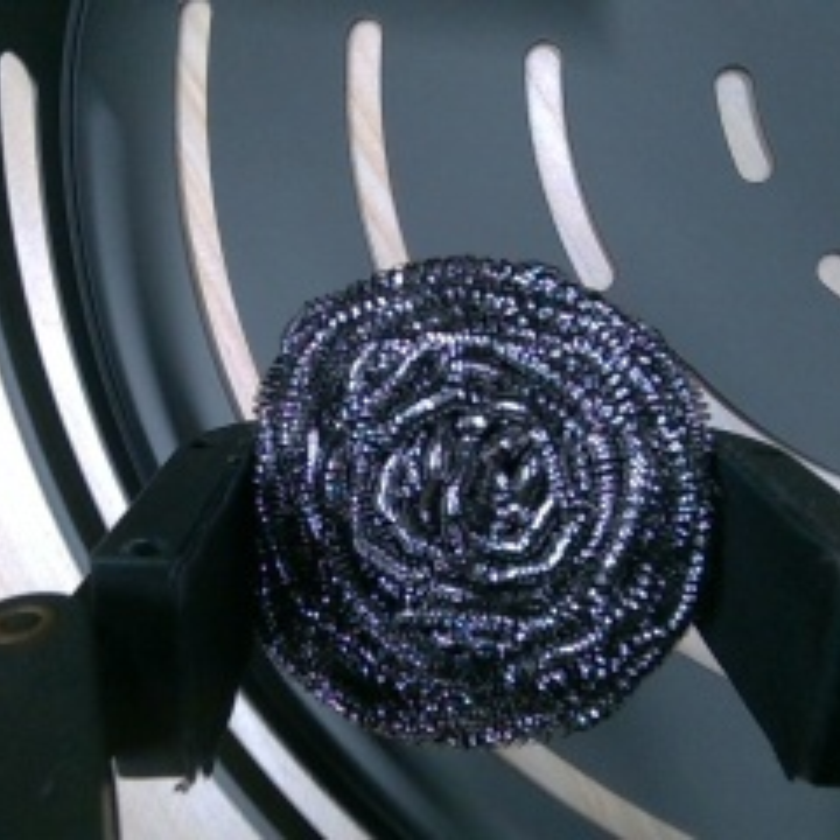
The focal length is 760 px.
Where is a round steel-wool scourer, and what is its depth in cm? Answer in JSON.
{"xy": [484, 491], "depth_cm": 7.2}
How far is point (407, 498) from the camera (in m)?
0.073
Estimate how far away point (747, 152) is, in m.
0.163
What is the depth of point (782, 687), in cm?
7.1
